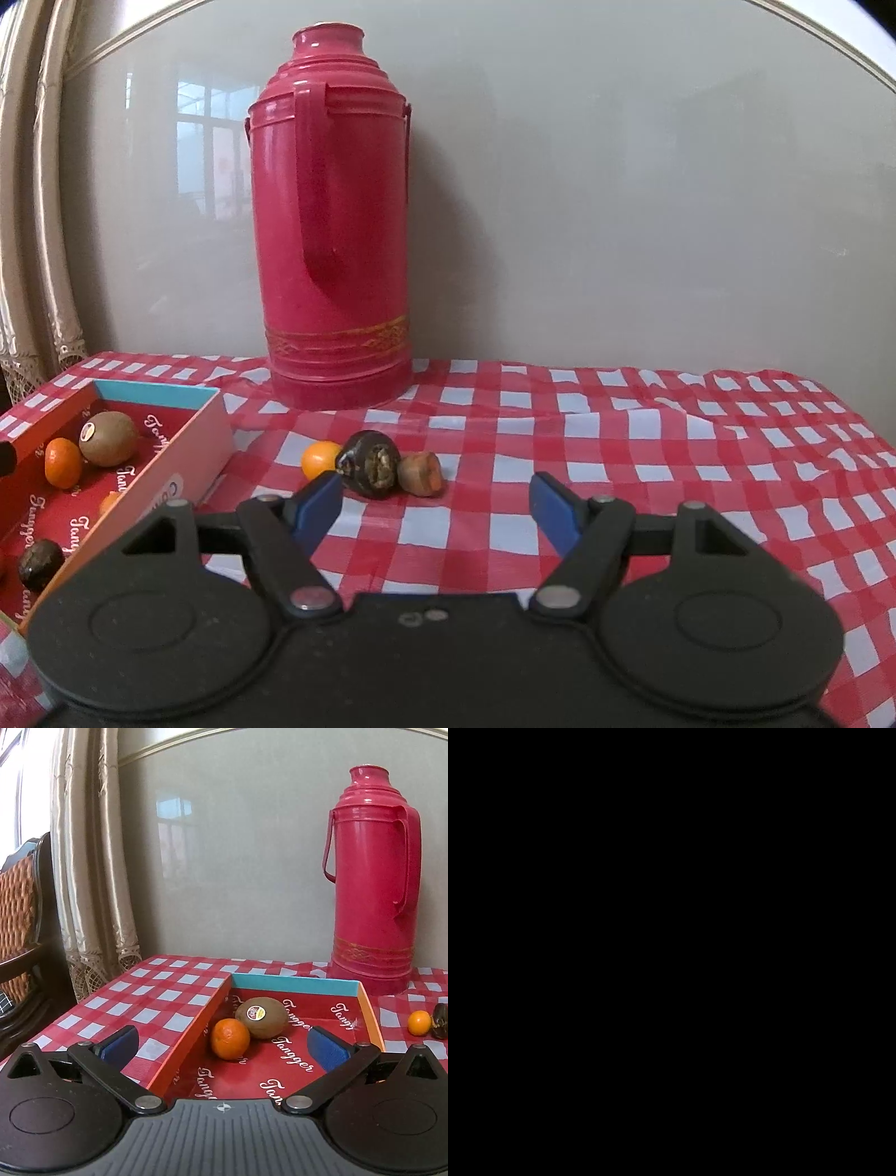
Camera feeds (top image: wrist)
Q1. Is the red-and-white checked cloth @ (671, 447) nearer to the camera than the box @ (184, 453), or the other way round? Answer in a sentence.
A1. In the depth comparison of the box @ (184, 453) and the red-and-white checked cloth @ (671, 447), the closer one is the box.

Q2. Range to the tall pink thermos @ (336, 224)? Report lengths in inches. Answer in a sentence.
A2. The range from the camera to the tall pink thermos @ (336, 224) is 12.0 inches.

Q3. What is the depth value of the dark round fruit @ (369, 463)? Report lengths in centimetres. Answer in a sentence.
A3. The dark round fruit @ (369, 463) appears at a camera distance of 26.3 centimetres.

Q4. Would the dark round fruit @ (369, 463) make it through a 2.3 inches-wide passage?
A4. Yes

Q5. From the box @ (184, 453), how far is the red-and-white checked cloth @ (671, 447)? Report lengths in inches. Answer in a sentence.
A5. distance from the box @ (184, 453) to the red-and-white checked cloth @ (671, 447) is roughly 14.7 inches

